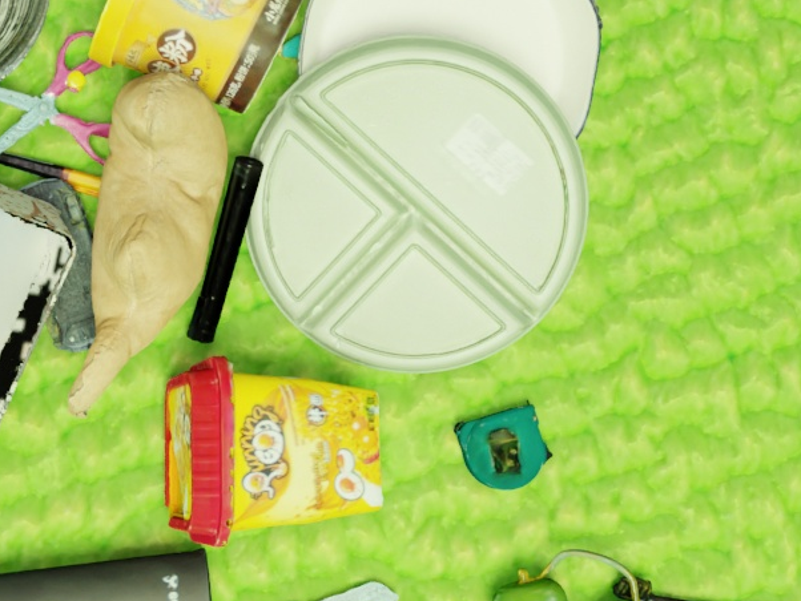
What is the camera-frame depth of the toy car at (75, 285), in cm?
83.4
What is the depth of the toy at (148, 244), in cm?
78.0
